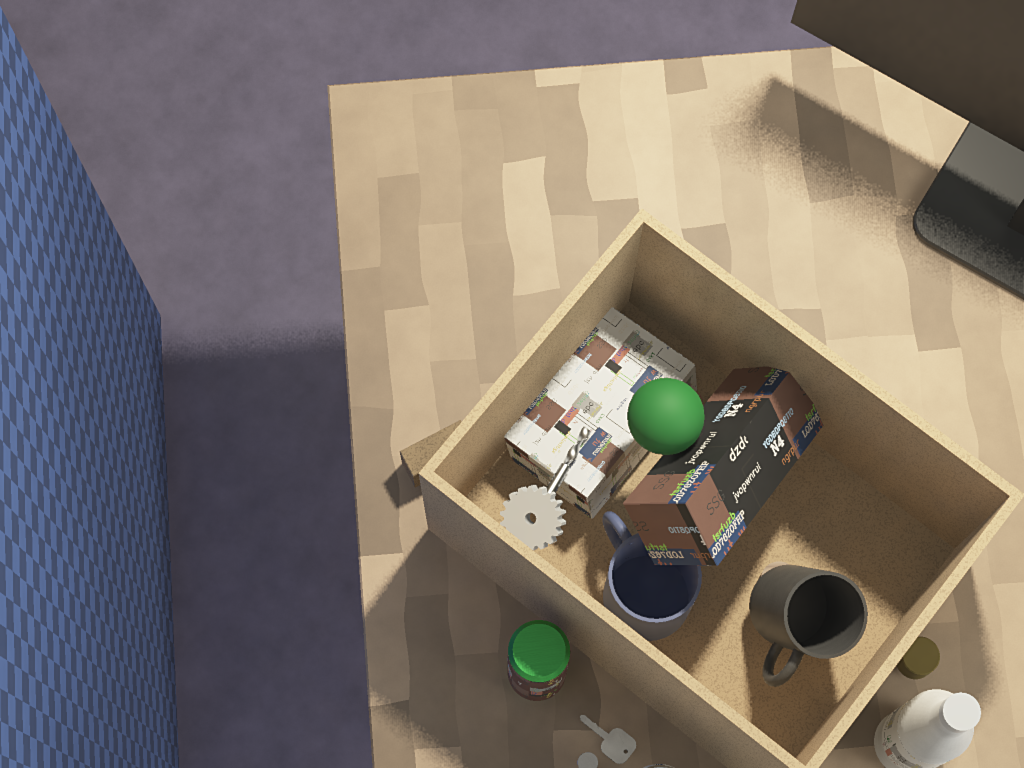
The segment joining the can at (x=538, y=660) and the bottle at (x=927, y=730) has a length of 1 ft.
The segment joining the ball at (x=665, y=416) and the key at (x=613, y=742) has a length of 1 ft.
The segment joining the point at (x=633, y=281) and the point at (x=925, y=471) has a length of 1 ft.
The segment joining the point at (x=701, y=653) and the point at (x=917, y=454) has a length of 1 ft.
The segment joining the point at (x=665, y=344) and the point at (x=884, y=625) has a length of 1 ft.
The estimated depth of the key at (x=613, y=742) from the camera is 6 ft.
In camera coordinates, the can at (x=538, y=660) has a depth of 6 ft.
